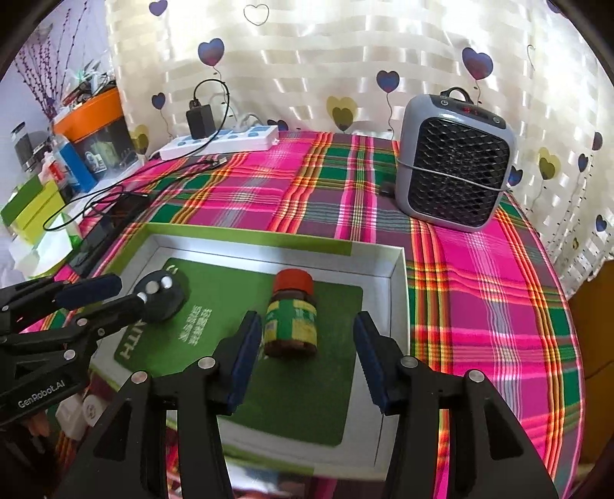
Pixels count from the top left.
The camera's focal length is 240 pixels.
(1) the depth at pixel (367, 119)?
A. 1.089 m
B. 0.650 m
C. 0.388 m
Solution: C
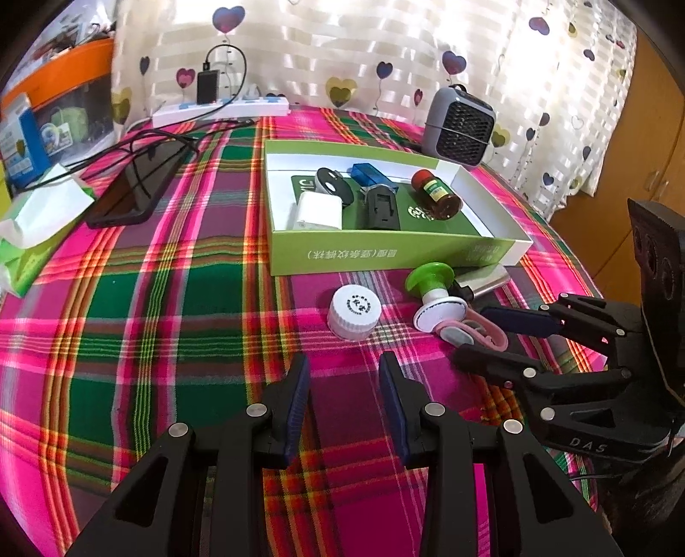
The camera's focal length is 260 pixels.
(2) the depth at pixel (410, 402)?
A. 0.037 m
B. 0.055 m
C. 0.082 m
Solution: C
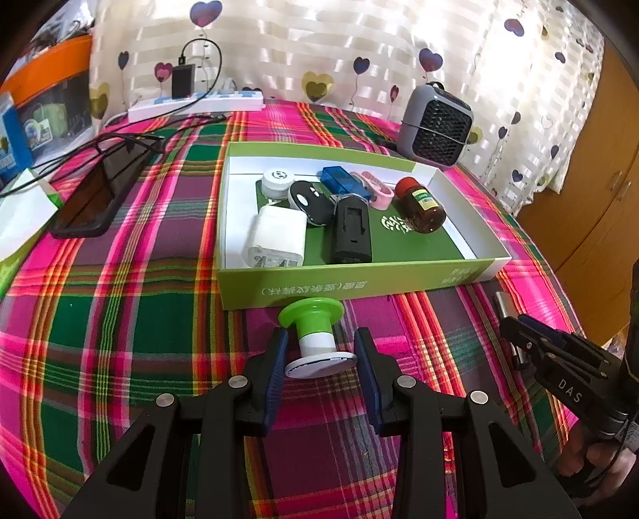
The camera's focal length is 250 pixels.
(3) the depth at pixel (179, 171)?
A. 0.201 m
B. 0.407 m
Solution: A
